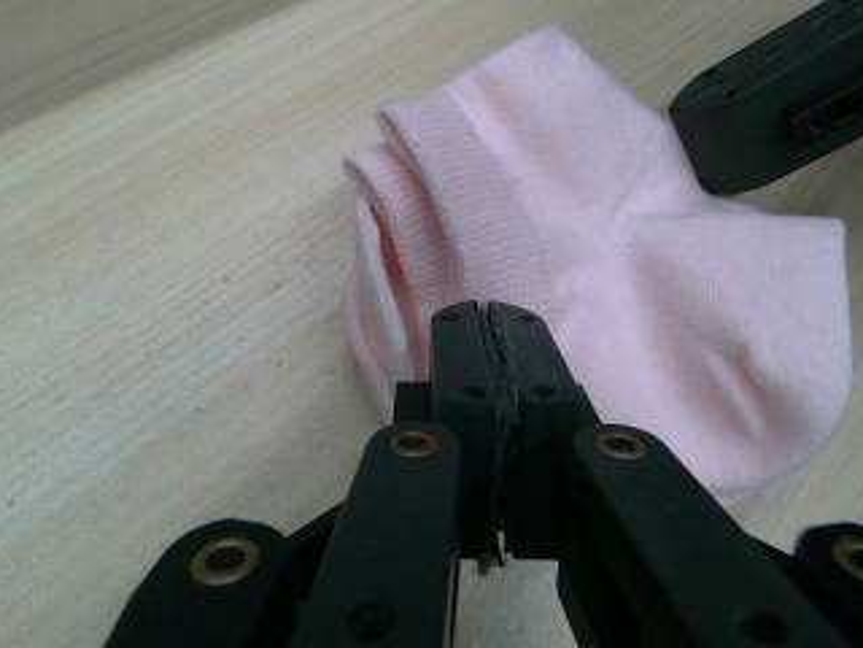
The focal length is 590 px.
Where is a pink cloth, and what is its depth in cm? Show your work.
Pixel: (734, 357)
Edge pixels: (359, 192), (847, 319)
Size in pixels = sqrt((847 - 359)^2 + (319 - 192)^2) = 504 px
True size ≈ 8.3 cm
Depth = focal length * true size / size in pixels = 590 * 8.3 / 504 = 9.7 cm
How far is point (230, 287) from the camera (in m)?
0.126
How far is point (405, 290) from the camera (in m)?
0.100
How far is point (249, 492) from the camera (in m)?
0.109
